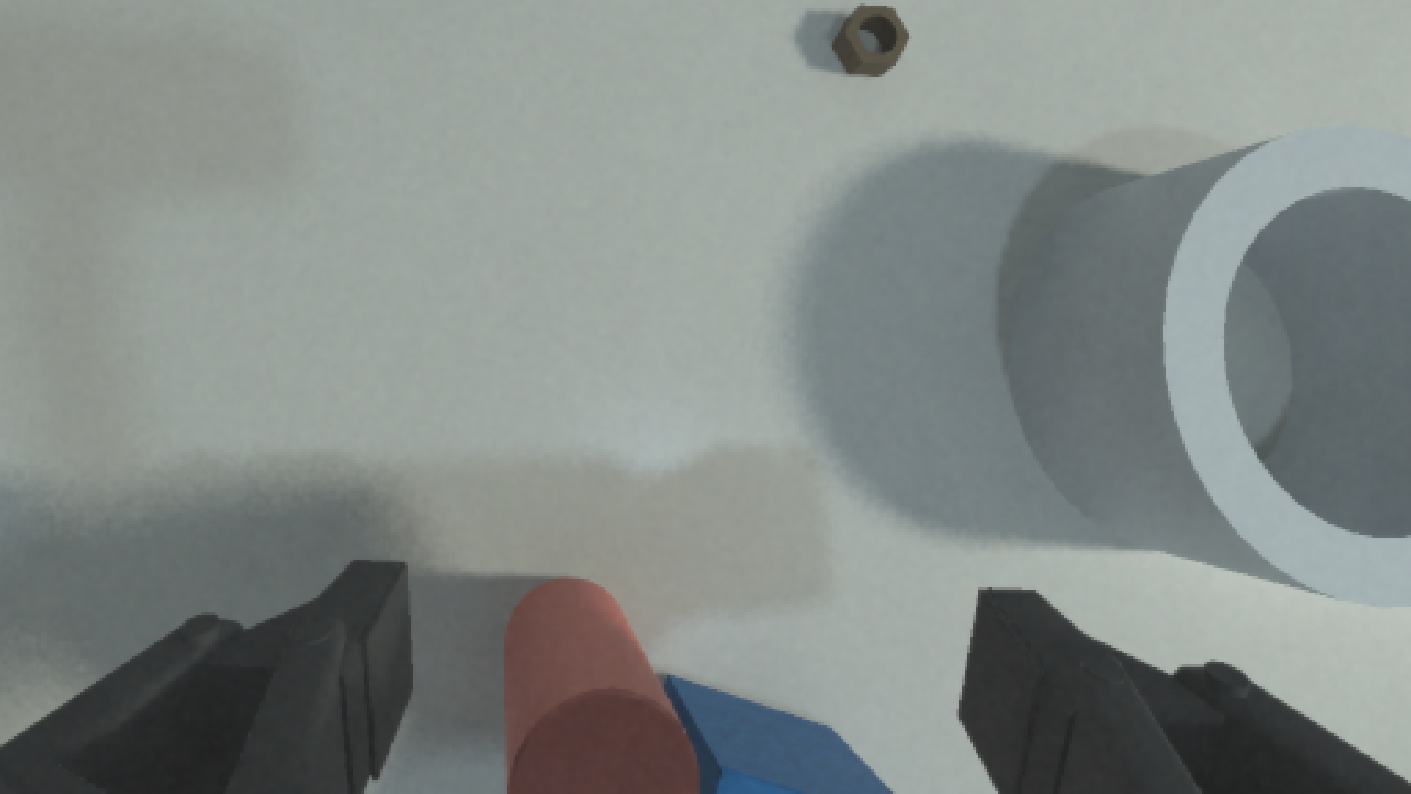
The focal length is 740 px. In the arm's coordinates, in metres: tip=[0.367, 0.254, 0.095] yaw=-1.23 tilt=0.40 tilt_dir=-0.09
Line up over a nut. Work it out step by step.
Nut: at (880, 28)
Where the gripper would land: (620, 546)
Error right in the picture ≈ 0.067 m
Error up in the picture ≈ 0.138 m
Picture right, in the arm's axes = (cos(yaw), sin(yaw)) = (cos(-1.23), sin(-1.23)) = (0.334, -0.942)
Picture up, in the arm's axes = (-sin(yaw), cos(yaw)) = (0.942, 0.334)
Move = error right · picture right + error up · picture up = 0.067 · (0.334, -0.942) + 0.138 · (0.942, 0.334) = (0.152, -0.017) m
New position = tip + move = (0.367, 0.254) + (0.152, -0.017) = (0.519, 0.237) m
Length of the move = √(0.152² + (-0.017)²) = 0.153 m
Lined up before the move (within 0.02 m)? 0.153 ≥ 0.02, so no
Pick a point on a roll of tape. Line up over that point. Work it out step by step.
Roll of tape: at (1373, 348)
Where the gripper would land: (620, 546)
Error right in the picture ≈ 0.195 m
Error up in the picture ≈ 0.055 m
Picture right, in the arm's axes = (cos(yaw), sin(yaw)) = (cos(-1.23), sin(-1.23)) = (0.334, -0.942)
Picture up, in the arm's axes = (-sin(yaw), cos(yaw)) = (0.942, 0.334)
Move = error right · picture right + error up · picture up = 0.195 · (0.334, -0.942) + 0.055 · (0.942, 0.334) = (0.117, -0.165) m
New position = tip + move = (0.367, 0.254) + (0.117, -0.165) = (0.484, 0.089) m
Length of the move = √(0.117² + (-0.165)²) = 0.202 m
Lined up before the move (within 0.02 m)? 0.202 ≥ 0.02, so no
